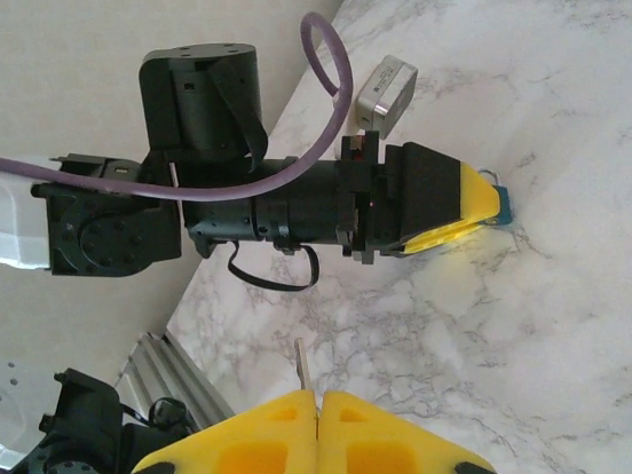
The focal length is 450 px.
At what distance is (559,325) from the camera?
0.237m

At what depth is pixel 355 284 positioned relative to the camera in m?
0.379

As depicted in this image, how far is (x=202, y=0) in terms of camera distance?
69.8cm

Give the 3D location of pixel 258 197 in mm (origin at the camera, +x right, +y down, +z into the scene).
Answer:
(-34, -23, 268)

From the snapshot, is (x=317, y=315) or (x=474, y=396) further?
(x=317, y=315)

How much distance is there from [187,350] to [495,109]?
17.41 inches

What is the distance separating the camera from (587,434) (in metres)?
0.204

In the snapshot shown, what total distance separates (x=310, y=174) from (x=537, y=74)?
7.81 inches

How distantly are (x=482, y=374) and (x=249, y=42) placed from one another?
0.666 m

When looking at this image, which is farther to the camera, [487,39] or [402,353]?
[487,39]

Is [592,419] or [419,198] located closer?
[592,419]

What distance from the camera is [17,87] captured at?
1.916ft

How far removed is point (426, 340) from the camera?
0.297 metres

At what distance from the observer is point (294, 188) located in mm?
266

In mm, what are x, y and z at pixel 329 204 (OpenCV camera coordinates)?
(8, -19, 263)

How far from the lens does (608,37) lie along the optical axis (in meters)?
0.302

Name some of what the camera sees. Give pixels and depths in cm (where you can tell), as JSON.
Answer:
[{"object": "teal padlock", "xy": [503, 205], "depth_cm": 28.6}, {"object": "thin silver key", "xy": [301, 368]}]

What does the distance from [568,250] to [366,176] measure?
0.121 metres
